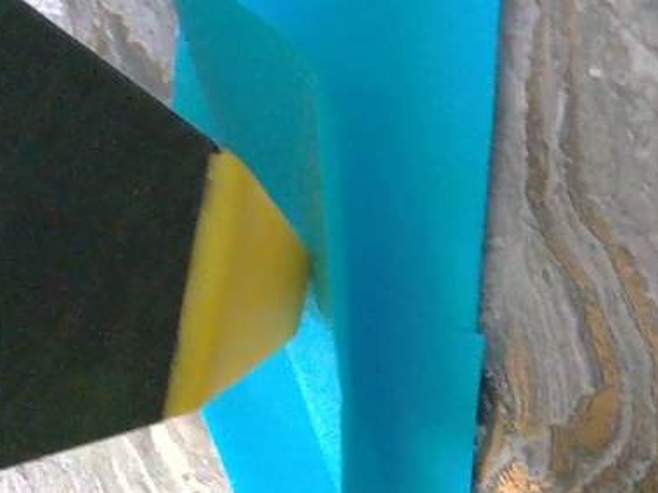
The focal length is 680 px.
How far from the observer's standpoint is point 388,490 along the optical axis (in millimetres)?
123

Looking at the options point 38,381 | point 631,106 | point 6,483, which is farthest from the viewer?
point 6,483

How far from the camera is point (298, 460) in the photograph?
13.9 centimetres

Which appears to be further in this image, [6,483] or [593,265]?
[6,483]

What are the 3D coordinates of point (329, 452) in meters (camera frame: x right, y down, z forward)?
(0.000, 0.041, 0.133)

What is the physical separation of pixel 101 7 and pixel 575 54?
6.01 inches

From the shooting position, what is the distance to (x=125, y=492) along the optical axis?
0.18m

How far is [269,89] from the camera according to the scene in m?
0.15

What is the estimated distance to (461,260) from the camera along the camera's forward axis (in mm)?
119

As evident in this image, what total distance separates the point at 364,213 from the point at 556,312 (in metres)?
0.04

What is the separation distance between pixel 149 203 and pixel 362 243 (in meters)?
0.06

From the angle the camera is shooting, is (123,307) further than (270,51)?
No

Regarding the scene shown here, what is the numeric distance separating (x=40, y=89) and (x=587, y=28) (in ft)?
0.27

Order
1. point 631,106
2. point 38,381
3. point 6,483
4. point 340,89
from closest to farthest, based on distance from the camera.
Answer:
point 38,381 < point 631,106 < point 340,89 < point 6,483

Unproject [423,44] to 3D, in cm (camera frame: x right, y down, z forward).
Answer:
(1.7, -3.7, 12.7)

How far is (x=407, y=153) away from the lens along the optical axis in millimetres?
127

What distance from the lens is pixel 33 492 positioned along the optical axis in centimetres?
21.7

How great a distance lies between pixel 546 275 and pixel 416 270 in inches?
0.92

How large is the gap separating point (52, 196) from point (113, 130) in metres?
0.01

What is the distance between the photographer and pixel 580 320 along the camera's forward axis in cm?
10.6

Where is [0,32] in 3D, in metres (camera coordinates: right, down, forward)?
(-0.034, -0.022, 0.069)

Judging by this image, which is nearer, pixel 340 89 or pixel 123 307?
pixel 123 307

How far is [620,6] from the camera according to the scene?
0.11m
